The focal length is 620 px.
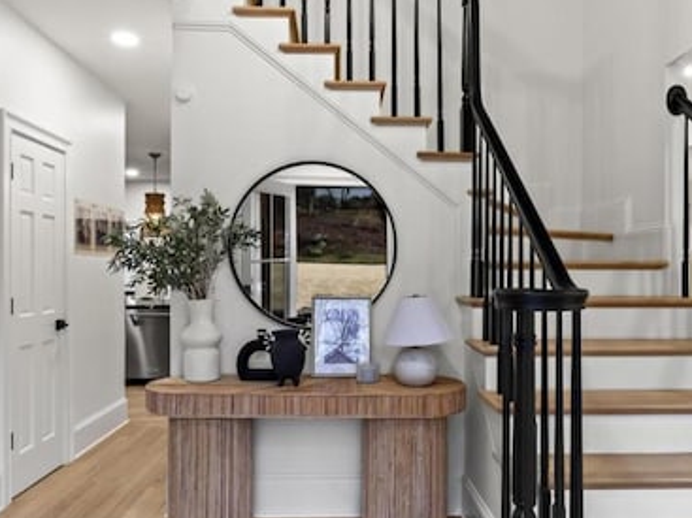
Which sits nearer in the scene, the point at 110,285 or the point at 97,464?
the point at 97,464

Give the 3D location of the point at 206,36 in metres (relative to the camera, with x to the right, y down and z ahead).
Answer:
(-0.69, -1.11, 3.17)

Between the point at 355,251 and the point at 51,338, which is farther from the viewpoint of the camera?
the point at 51,338

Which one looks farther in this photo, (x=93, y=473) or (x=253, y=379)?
(x=93, y=473)

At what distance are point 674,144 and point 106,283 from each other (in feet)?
12.7

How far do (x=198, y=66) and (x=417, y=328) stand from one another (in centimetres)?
170

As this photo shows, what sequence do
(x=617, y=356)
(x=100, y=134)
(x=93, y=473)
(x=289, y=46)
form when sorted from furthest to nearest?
(x=100, y=134) > (x=93, y=473) > (x=289, y=46) > (x=617, y=356)

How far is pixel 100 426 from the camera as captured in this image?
4.55 metres

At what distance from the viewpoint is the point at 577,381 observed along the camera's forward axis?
1.65 m

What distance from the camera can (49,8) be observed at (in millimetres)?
3362

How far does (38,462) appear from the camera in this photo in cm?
370

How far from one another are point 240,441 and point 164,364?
4644 millimetres

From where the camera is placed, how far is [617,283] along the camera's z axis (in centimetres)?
329

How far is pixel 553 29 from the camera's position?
426 cm

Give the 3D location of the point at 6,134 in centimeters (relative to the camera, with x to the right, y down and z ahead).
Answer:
(-178, -65, 339)

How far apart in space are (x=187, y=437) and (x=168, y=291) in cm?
69

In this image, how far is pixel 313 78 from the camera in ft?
10.4

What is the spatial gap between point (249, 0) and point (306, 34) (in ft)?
2.85

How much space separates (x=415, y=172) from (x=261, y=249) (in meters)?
0.88

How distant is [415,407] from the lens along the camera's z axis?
2648mm

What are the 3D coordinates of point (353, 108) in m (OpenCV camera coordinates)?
(0.04, -0.76, 3.18)

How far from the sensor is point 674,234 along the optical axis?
3275mm

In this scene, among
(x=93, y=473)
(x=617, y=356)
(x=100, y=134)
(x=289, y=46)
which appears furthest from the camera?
(x=100, y=134)
